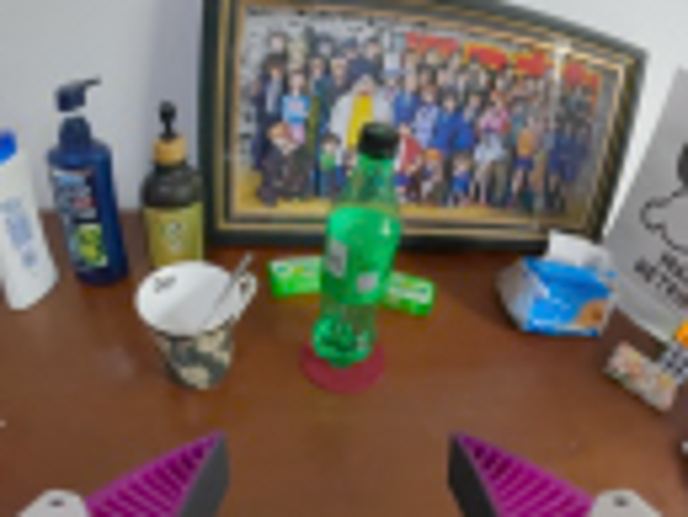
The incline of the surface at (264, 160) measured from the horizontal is 81 deg.
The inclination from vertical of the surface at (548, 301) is 24 deg.
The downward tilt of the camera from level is 37 deg.
